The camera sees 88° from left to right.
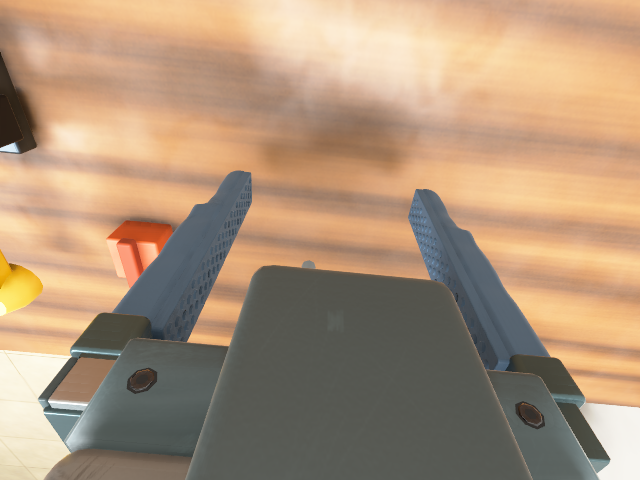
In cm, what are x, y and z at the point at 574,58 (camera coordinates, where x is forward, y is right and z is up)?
(17.2, 13.3, 9.5)

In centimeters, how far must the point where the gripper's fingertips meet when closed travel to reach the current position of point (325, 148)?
5.0

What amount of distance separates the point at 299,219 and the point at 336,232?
28 mm

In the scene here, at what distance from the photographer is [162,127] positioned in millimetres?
200

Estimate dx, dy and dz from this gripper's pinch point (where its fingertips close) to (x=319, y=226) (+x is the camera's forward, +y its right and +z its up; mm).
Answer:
(68, -6, -13)

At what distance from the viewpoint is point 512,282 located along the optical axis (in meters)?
0.26

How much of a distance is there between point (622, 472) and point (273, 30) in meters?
2.20

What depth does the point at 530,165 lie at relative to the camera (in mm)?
204

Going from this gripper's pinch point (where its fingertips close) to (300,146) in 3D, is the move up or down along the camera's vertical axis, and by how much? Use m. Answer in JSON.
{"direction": "up", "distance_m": 0.035}

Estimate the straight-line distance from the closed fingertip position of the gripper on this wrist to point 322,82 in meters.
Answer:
0.07

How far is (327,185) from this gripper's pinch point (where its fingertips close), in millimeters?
52

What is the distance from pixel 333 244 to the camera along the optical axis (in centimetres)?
24.3

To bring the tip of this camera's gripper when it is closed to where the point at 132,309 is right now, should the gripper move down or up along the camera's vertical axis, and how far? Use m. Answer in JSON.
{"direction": "down", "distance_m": 0.040}

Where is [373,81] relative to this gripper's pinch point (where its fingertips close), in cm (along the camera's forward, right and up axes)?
(1.5, 2.3, 6.5)

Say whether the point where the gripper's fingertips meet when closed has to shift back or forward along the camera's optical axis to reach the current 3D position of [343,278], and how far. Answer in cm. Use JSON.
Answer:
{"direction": "back", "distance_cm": 11.7}

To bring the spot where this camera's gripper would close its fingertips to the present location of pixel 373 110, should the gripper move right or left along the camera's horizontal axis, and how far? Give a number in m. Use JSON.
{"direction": "right", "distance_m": 0.025}

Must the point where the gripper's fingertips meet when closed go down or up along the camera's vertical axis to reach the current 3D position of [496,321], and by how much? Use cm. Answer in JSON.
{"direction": "down", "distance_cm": 4.5}

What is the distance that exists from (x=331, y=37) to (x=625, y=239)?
0.789 feet

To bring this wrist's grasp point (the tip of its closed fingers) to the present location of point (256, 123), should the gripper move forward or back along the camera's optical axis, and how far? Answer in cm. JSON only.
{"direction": "forward", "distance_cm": 3.0}

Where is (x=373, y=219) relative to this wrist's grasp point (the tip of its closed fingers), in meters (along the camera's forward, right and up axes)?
(0.063, 0.031, -0.008)
